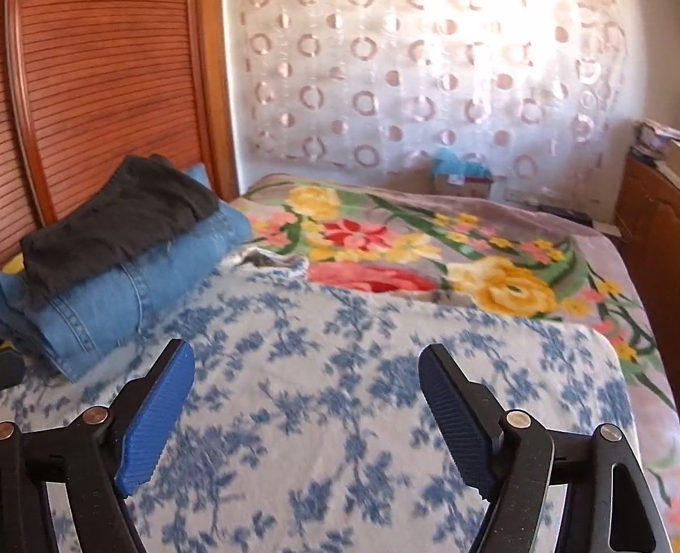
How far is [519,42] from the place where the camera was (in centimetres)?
137.0

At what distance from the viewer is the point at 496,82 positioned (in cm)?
154.7

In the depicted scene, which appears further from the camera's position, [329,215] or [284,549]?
[329,215]

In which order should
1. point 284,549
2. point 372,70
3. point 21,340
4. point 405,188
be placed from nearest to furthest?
point 284,549
point 21,340
point 372,70
point 405,188

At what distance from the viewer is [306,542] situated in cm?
18.7

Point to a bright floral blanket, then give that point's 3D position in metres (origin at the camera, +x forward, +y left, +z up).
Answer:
[459, 260], at (0.992, -0.350, 0.041)

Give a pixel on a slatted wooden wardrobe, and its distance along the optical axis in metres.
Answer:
[28, 71], 0.471 metres

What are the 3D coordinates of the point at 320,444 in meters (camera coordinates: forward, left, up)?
(0.255, 0.013, -0.131)

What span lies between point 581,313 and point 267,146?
200.5cm

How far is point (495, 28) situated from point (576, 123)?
662 millimetres

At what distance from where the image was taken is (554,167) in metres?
1.641

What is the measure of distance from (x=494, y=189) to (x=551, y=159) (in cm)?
38.3

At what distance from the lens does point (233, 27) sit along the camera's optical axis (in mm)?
1748

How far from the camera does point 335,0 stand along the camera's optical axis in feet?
4.998

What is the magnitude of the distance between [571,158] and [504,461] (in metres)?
2.070

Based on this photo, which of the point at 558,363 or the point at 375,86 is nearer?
the point at 558,363

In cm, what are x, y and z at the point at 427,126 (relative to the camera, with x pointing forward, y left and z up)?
(180.5, -50.0, 82.3)

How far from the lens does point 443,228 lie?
114.1 cm

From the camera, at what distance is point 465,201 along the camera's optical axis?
1262mm
